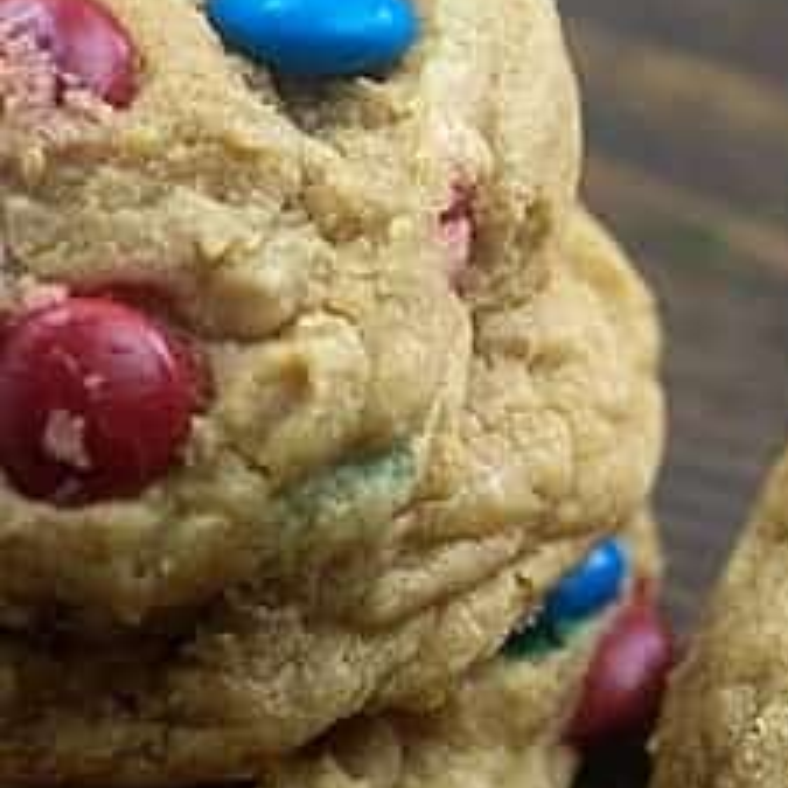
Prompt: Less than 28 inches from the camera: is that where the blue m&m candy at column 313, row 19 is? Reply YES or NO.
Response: YES

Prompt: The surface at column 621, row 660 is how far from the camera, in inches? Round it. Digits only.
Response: 21

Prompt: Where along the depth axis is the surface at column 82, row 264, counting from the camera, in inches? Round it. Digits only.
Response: 19

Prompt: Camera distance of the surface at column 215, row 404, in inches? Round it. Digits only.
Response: 19

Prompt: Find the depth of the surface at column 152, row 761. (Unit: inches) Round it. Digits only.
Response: 19

